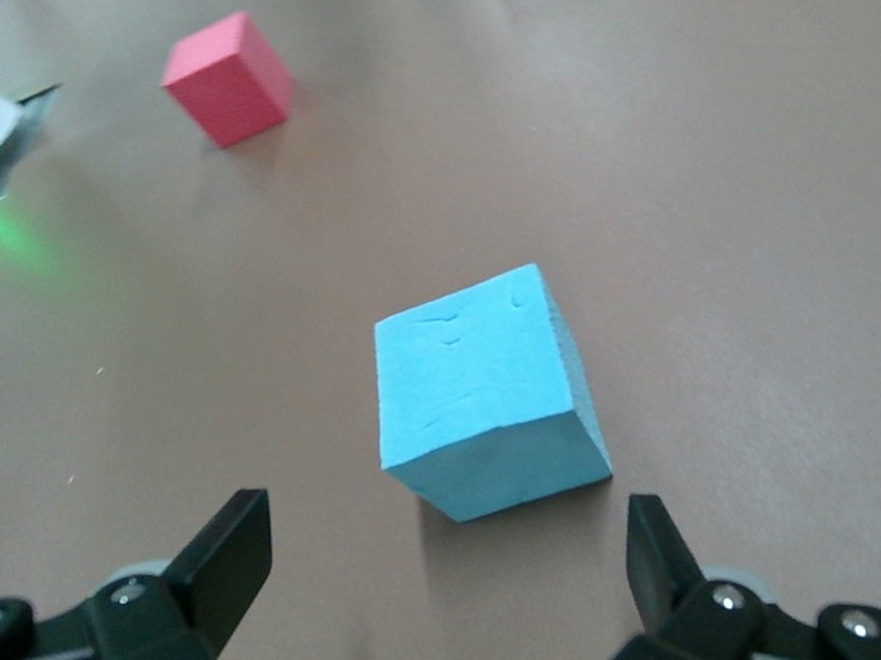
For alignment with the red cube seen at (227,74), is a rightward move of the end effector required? no
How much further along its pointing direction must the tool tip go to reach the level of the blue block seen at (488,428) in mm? 24 millimetres
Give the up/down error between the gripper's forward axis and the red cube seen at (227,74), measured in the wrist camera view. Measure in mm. up: 175 millimetres
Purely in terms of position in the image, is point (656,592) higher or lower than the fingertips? lower
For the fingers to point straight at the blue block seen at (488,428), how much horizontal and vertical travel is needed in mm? right: 9 millimetres and up: 13 millimetres
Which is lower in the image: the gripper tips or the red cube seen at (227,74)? the gripper tips
